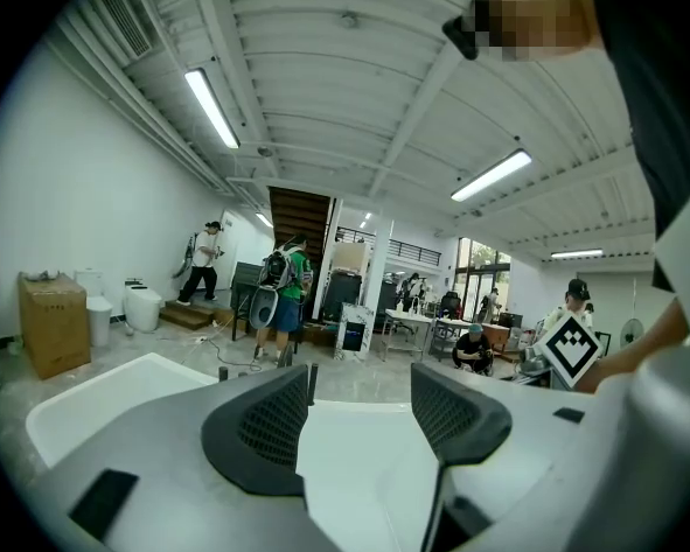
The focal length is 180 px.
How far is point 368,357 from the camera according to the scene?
269.7cm

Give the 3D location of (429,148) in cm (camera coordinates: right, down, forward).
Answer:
(99.8, -158.0, 176.0)

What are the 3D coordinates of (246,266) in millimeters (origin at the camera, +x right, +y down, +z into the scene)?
(-1754, -173, 2978)

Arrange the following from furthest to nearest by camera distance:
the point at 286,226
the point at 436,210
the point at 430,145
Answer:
1. the point at 286,226
2. the point at 436,210
3. the point at 430,145

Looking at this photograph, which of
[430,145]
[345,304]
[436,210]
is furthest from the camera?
[436,210]

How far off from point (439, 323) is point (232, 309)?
12.677 ft

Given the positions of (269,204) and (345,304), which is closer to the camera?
(345,304)

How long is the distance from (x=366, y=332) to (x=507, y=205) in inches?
115.34

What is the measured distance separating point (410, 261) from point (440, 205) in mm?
2215

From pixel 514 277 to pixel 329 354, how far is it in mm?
6453

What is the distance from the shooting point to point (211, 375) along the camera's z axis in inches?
56.05

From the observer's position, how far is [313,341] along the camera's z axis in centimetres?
287.1

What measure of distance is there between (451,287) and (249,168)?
6040mm

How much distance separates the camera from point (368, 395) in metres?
1.68

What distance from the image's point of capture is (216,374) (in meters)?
1.47

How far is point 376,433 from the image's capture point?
54.8 cm

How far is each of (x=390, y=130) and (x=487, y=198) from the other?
6.460ft

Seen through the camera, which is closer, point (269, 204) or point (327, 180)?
point (327, 180)

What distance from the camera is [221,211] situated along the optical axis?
384.9 centimetres

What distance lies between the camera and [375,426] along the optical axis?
1.935ft

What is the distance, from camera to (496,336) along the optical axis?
3.09 m

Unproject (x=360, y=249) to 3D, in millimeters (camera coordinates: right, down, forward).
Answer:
(388, -698, 4514)

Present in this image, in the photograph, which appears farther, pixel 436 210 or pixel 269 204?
pixel 269 204
